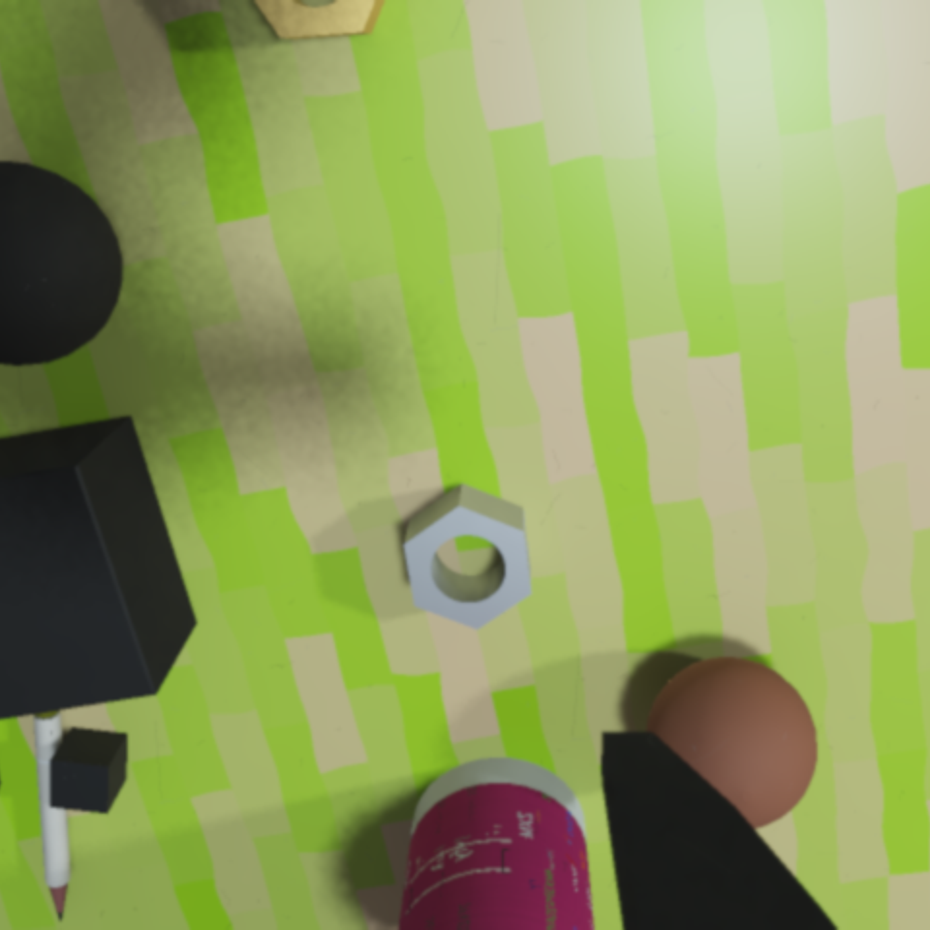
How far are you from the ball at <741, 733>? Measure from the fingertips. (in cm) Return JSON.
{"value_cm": 23.5}
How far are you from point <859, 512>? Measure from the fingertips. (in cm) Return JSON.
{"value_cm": 27.7}
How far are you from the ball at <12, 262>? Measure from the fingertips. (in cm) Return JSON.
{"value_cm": 20.6}
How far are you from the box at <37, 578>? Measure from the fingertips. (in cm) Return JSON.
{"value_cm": 22.6}
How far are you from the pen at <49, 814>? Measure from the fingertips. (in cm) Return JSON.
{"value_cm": 32.0}
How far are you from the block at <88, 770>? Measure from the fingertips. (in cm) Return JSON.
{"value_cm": 28.7}
